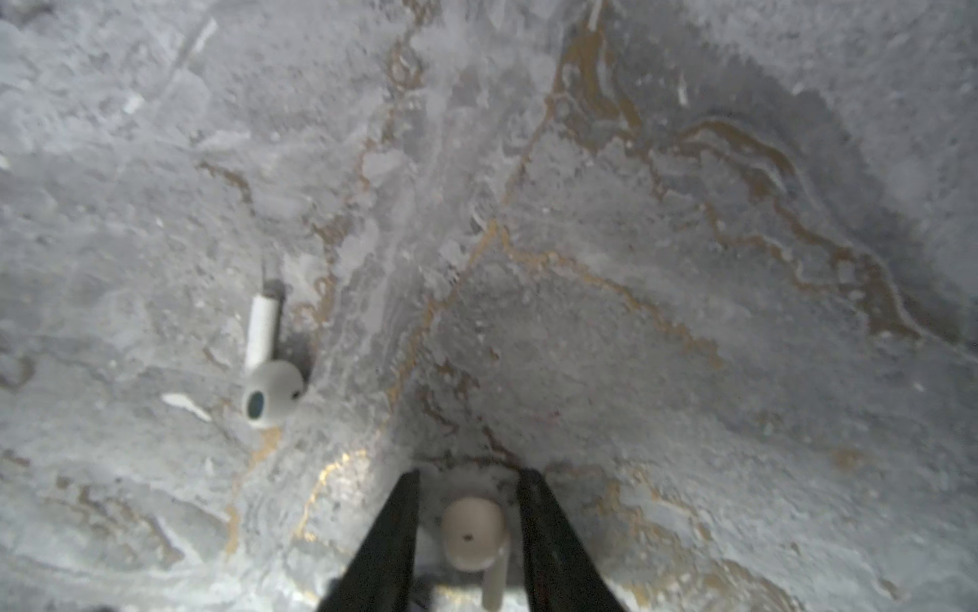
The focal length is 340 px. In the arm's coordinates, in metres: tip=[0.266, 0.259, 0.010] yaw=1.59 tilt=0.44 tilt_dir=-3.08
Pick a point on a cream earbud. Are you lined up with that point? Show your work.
Cream earbud: at (473, 519)
Going straight down, the gripper lands at: (467, 491)
Gap right in the picture: about 0.002 m
Gap up in the picture: about -0.005 m
Picture right, in the arm's axes = (cos(yaw), sin(yaw)) = (cos(1.59), sin(1.59)) = (-0.019, 1.000)
Picture up, in the arm's axes = (-sin(yaw), cos(yaw)) = (-1.000, -0.019)
Move = gap right * picture right + gap up * picture up = 0.002 * (-0.019, 1.000) + (-0.005) * (-1.000, -0.019) = (0.005, 0.002) m
Target = tip + move = (0.266, 0.259) + (0.005, 0.002) = (0.271, 0.261) m
Length of the move = sqrt(0.005^2 + 0.002^2) = 0.005 m
Lined up (within 0.02 m)? 0.005 < 0.02, so yes
